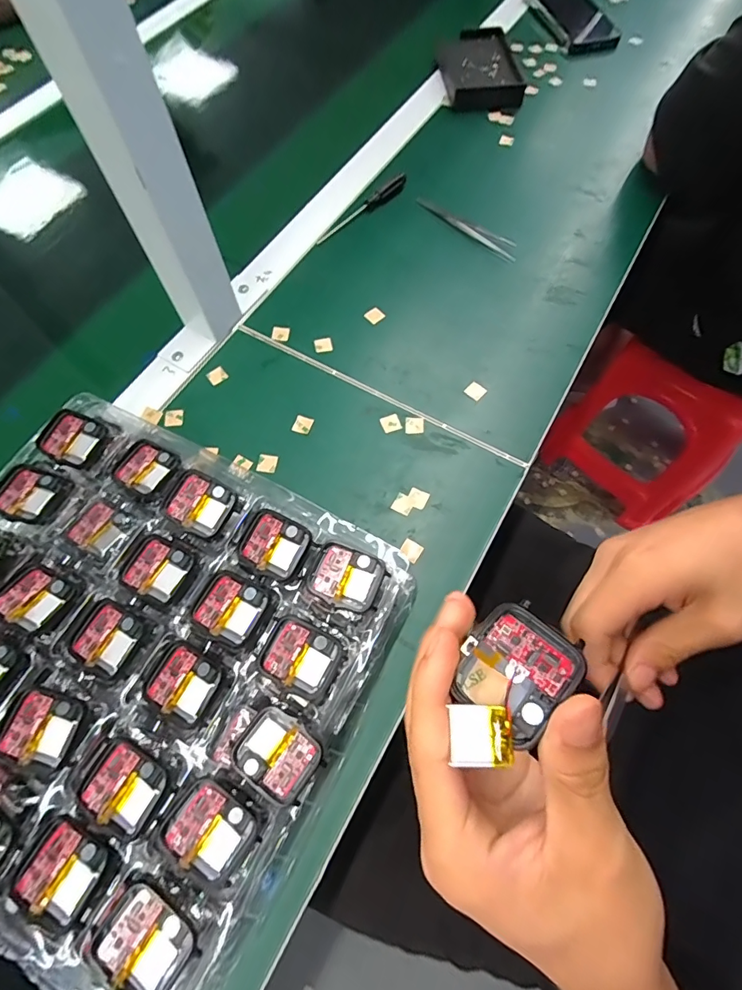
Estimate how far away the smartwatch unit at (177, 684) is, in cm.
26.0
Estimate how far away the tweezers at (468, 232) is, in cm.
48.4
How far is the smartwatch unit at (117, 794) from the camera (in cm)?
23.9
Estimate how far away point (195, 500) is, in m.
0.294
